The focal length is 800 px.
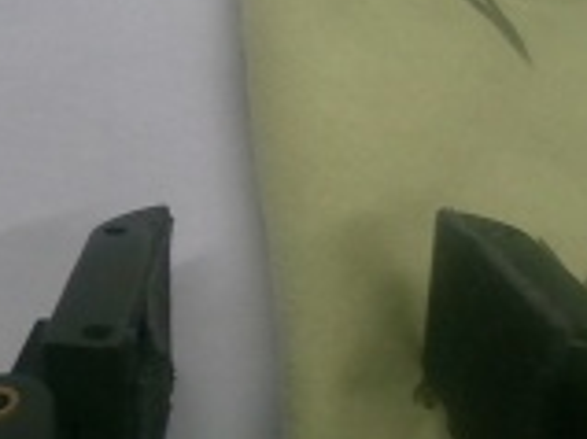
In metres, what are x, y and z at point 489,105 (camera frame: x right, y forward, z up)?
(0.029, 0.126, 0.017)

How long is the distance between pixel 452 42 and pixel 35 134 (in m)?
0.067

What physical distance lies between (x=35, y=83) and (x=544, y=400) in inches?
3.60

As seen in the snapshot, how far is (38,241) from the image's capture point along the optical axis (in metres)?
0.112

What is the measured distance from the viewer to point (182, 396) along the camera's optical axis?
107mm

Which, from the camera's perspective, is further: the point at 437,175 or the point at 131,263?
the point at 437,175

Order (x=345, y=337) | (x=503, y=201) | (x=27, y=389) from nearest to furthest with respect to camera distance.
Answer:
(x=27, y=389) < (x=345, y=337) < (x=503, y=201)

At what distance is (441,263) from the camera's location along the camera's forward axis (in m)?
0.093

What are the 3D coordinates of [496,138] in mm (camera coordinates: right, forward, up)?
(30, 123, 12)

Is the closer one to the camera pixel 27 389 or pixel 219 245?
pixel 27 389

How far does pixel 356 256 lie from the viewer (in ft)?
0.322

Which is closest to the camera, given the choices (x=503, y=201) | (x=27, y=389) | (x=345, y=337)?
(x=27, y=389)

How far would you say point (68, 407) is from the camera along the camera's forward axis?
7.1 centimetres

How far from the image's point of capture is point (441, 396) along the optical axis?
9.0cm

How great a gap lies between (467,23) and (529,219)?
0.130 ft

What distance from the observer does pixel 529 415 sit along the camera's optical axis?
0.072 m

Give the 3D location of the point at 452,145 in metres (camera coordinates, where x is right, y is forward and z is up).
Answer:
(0.022, 0.116, 0.010)

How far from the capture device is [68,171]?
0.119 meters

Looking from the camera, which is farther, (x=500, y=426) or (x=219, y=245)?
(x=219, y=245)

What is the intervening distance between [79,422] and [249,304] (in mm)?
48

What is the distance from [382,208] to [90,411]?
48mm

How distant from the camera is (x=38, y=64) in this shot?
0.417 feet

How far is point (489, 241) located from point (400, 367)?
0.019m
